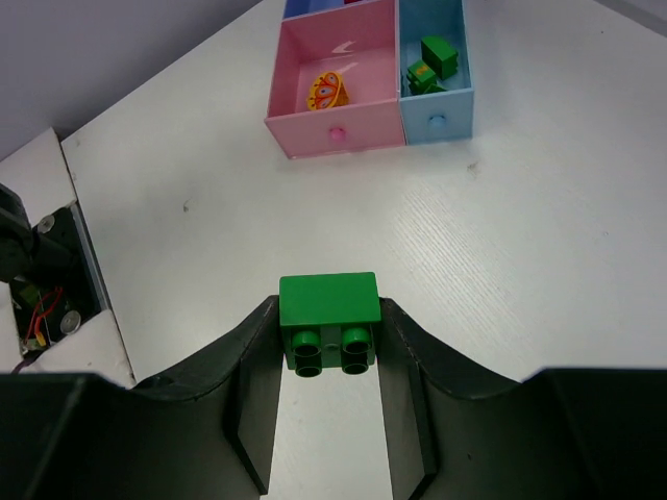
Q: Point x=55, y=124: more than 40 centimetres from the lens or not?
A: yes
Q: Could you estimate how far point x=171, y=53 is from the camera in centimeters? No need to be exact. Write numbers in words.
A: sixty-nine centimetres
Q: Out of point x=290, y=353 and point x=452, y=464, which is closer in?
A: point x=452, y=464
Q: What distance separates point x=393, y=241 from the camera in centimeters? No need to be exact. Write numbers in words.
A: forty-three centimetres
